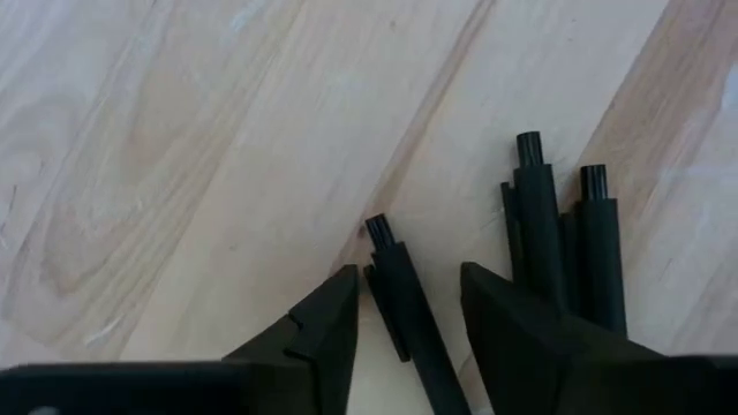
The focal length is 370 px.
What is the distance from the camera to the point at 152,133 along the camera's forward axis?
0.117 m

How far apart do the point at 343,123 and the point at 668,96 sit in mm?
88

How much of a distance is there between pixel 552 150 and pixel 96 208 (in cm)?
14.3

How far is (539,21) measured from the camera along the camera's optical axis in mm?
100

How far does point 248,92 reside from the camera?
11.2 centimetres

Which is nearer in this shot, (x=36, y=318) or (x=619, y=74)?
(x=619, y=74)

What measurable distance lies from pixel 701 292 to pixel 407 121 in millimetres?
93

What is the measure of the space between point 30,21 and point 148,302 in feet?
0.324

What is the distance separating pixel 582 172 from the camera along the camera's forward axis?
100 mm

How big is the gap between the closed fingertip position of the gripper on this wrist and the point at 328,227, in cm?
2.7

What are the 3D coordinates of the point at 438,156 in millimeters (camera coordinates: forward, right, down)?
(106, 19, -16)

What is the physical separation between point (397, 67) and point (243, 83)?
46 millimetres

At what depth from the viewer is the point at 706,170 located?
9.8 cm

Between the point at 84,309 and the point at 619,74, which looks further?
the point at 84,309

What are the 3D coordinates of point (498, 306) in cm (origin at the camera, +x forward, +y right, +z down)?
(7.9, 2.7, 2.0)

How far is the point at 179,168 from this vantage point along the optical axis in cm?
11.7

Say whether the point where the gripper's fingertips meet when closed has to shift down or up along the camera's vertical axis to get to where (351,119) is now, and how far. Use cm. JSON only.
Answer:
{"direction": "up", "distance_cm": 4.6}

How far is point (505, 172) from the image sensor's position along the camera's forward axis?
104mm

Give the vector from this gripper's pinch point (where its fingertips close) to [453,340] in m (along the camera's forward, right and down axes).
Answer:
(0.001, 0.014, 0.019)

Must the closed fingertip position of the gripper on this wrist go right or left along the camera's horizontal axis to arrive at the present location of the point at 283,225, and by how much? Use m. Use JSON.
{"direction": "left", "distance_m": 0.037}

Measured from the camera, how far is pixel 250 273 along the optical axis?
0.383ft

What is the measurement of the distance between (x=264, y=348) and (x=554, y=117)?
0.092m

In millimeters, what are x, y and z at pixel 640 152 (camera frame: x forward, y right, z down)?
(99, 72, -16)

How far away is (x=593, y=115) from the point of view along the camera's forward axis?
100 mm
